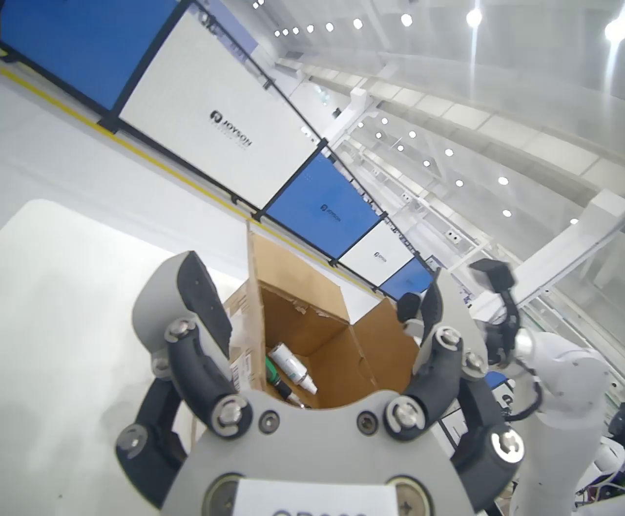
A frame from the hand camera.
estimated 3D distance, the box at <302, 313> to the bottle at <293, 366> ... 12.1 cm
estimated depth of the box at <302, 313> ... 49.8 cm
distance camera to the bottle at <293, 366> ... 51.0 cm
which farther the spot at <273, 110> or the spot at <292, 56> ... The spot at <292, 56>
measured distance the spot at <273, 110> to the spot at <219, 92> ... 45.6 cm
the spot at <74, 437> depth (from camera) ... 22.9 cm
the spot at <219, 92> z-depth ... 184.9 cm
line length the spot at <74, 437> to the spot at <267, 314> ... 30.1 cm
